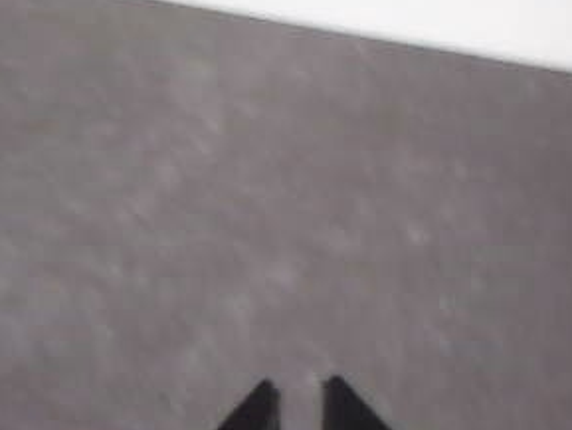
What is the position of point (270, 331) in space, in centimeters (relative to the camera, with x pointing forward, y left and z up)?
(43.5, 0.8, -5.7)

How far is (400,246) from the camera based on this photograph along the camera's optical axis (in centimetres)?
50.2

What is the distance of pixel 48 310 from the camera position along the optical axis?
1.426 ft

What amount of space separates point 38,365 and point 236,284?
0.357 feet

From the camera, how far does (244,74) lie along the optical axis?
0.668 metres

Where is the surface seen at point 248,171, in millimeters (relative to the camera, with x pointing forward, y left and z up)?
(555, 23, 27)

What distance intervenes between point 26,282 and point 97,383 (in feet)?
0.272

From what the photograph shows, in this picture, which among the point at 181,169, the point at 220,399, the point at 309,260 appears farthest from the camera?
the point at 181,169

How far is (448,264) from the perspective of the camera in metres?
0.493

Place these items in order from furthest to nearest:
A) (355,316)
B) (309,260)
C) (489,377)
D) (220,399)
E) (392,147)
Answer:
(392,147), (309,260), (355,316), (489,377), (220,399)

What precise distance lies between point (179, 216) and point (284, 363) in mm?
128

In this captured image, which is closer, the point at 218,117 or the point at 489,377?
the point at 489,377

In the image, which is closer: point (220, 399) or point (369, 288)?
point (220, 399)

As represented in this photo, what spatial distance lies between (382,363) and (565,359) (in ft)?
0.300

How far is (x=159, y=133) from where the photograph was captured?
584mm

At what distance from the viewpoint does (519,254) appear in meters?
0.506

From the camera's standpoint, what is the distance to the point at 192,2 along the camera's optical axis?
30.23 inches

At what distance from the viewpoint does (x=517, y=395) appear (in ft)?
1.357

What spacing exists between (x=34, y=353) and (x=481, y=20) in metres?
0.463

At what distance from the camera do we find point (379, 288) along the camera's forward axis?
470 millimetres

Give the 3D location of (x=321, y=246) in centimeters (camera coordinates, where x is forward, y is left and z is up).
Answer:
(49.6, -2.0, -1.8)

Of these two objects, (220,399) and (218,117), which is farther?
(218,117)

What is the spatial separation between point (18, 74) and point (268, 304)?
0.298 metres
